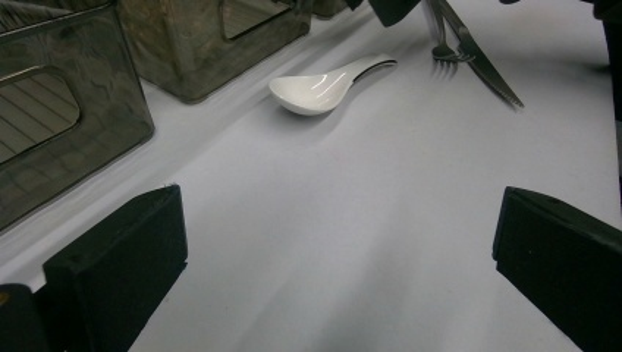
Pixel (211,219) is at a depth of 162 millimetres.
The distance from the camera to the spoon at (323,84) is 229 millimetres.
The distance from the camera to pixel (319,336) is 131 millimetres.
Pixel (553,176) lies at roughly 205 millimetres from the camera.
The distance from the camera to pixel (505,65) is 294 millimetres.
